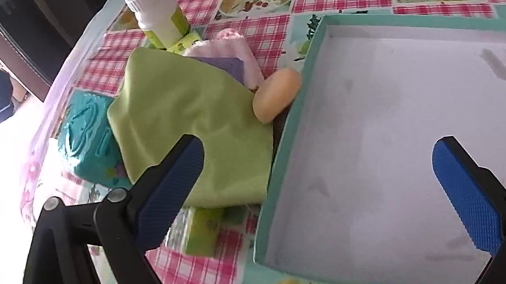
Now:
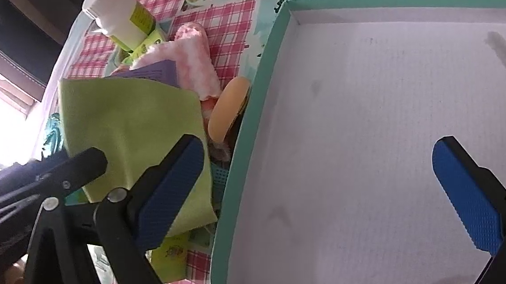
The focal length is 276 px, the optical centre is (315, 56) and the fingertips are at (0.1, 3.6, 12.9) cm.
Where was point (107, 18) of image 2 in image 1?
[148, 13]
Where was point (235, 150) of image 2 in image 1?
[284, 131]
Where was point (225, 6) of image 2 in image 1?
[260, 19]
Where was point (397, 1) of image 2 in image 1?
[411, 21]
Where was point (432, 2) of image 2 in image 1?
[438, 24]
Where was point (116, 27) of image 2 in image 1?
[155, 24]
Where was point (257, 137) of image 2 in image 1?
[300, 122]
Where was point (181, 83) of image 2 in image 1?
[234, 73]
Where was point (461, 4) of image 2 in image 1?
[461, 26]
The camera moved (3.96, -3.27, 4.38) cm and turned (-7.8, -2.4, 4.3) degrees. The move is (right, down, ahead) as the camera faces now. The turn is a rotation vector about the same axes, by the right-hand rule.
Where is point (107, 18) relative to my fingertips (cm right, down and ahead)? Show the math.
Same point in image 1: (148, 13)
Lens distortion: too large to triangulate
Depth ≈ 23.5 cm
Right of the camera ≈ -22.7 cm
Down from the camera ≈ -4.2 cm
Offset = (right, down, depth) - fingertips = (-22.7, -4.2, 23.5) - (0.1, 3.6, 12.9) = (-22.8, -7.8, 10.6) cm
Between the fingers? no
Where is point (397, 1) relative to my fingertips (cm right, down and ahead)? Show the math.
Same point in image 1: (411, 21)
Lens distortion: small
Without the rotation = (411, 21) rotated by (7.8, 2.4, -4.3) degrees = (423, -27)
Shift in y = -27 - 1 = -28 px
Pixels from centre = -27 - 56 = -83 px
Depth = (focal length · move down - pixels from centre · move ahead) / shift = (276 · (-3.27) - (-83) · 4.38) / (-28) = (-902.52 - (-363.54)) / (-28) = -538.98 / (-28) = 19.2 cm
Right of the camera ≈ 6.0 cm
Down from the camera ≈ -4.0 cm
Offset = (right, down, depth) - fingertips = (6.0, -4.0, 19.2) - (0.1, 3.6, 12.9) = (5.9, -7.6, 6.3) cm
Between the fingers? no
